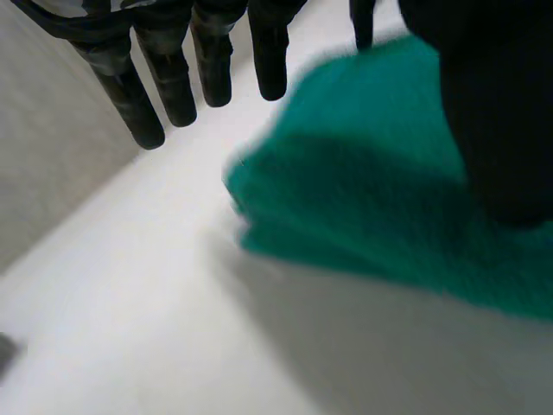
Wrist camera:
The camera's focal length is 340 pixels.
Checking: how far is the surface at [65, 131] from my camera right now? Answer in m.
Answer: Its depth is about 0.568 m.
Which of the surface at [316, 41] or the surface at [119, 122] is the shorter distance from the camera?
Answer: The closer one is the surface at [316, 41].
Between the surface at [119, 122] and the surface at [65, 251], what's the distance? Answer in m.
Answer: 0.271 m or so.
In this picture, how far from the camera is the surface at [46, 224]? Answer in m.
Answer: The surface at [46, 224] sits about 0.584 m away.
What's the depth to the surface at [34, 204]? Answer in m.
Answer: Somewhere near 0.568 m.
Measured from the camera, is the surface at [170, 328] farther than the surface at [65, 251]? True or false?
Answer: False
